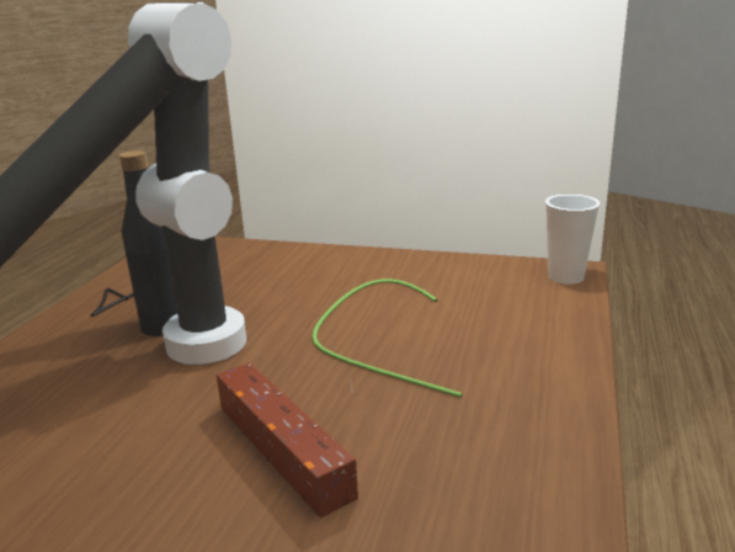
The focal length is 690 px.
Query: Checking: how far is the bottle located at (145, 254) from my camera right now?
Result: Roughly 84 cm
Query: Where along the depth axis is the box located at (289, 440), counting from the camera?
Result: Roughly 60 cm
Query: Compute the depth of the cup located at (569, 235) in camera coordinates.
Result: Roughly 94 cm
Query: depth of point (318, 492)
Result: Roughly 56 cm
